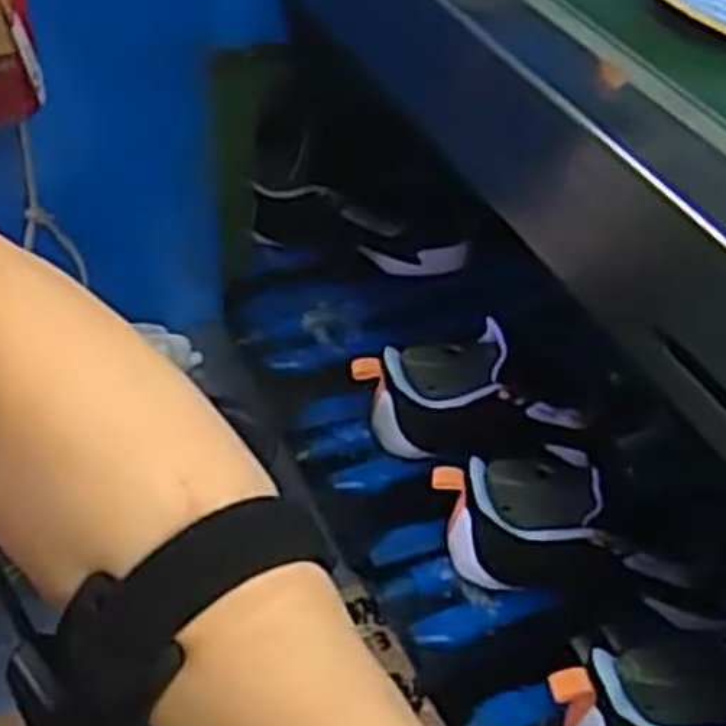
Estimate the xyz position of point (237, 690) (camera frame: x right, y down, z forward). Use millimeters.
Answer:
(-32, 82, 279)

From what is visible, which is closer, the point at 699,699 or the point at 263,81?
the point at 699,699

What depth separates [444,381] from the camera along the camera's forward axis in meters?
0.77

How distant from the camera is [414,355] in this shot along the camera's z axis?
0.77 metres

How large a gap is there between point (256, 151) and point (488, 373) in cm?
33.3

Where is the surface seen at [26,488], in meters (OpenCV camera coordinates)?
(-0.090, 0.033, 0.291)

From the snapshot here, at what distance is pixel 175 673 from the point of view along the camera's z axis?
11.25 inches

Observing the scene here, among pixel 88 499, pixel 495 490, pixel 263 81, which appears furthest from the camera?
pixel 263 81

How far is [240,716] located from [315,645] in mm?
25

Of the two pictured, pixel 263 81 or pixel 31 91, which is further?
pixel 263 81

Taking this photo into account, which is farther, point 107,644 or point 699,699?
point 699,699

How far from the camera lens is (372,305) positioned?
95.7cm

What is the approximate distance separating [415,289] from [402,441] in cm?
19.6

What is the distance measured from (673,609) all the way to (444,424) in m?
0.20

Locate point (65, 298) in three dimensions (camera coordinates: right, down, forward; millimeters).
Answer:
(-91, -20, 325)

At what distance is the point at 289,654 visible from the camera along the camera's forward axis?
0.927 feet

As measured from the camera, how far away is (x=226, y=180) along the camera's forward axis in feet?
3.19

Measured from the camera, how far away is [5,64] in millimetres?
602

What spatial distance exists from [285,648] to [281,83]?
0.70 metres

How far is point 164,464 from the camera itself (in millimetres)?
293

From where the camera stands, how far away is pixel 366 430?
82.5cm

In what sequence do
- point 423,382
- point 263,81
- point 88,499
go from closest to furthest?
point 88,499 < point 423,382 < point 263,81

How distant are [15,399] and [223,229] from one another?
0.72 meters
